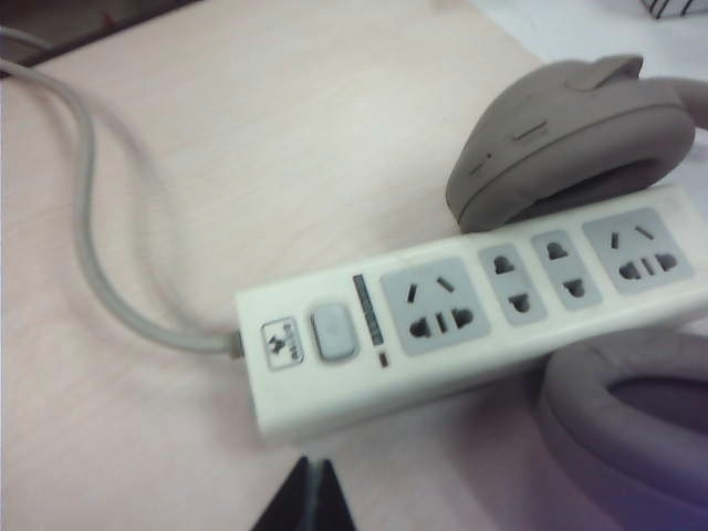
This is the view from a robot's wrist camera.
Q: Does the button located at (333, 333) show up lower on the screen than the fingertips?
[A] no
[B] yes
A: [A]
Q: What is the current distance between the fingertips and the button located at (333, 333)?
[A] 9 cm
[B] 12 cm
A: [A]
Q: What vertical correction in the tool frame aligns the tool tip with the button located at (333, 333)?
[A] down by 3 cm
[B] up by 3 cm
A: [A]
